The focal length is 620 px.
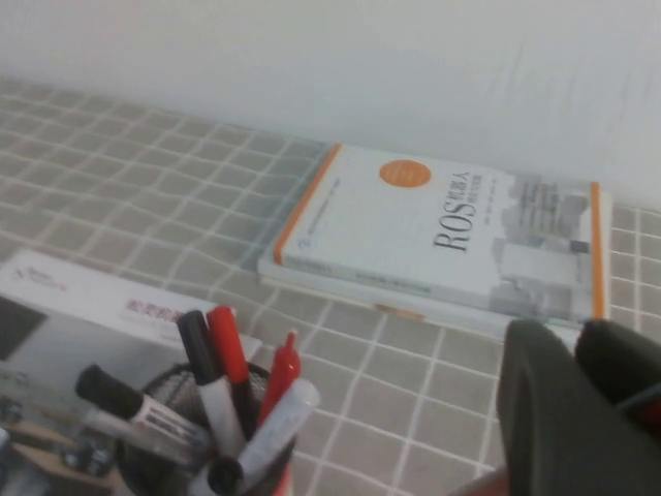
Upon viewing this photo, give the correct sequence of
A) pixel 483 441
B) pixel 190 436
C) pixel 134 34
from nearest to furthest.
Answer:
pixel 190 436 → pixel 483 441 → pixel 134 34

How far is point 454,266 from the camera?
52.3 cm

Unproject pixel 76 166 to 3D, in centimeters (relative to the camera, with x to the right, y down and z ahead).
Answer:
(-27.7, -9.9, 71.0)

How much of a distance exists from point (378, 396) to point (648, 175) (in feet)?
1.27

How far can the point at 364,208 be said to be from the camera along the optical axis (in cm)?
58.6

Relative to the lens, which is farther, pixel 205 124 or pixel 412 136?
pixel 205 124

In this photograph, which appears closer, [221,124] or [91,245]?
[91,245]

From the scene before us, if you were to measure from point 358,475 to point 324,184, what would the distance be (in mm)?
300

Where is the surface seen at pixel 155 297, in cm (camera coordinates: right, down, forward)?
(-13.8, 3.5, 51.9)

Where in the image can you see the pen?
(494, 484)

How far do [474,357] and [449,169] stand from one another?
0.738ft

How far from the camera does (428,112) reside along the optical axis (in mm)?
688

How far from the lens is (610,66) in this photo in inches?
23.21

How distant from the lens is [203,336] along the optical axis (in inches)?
13.42

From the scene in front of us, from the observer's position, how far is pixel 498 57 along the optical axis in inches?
24.53

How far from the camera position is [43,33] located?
819 millimetres

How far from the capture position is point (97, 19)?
77.2cm

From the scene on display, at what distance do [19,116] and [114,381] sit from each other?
24.37 inches
